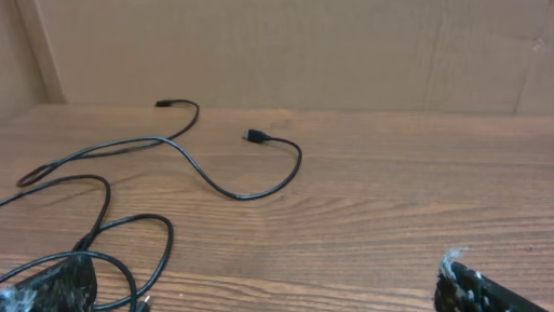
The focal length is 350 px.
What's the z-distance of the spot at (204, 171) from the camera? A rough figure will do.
about 460mm

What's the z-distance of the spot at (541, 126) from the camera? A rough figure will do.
about 539mm

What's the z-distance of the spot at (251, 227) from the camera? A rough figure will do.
about 362mm

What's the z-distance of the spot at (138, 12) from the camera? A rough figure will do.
about 583mm

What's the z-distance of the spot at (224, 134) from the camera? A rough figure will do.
about 548mm

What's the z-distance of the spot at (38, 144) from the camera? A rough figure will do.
about 544mm

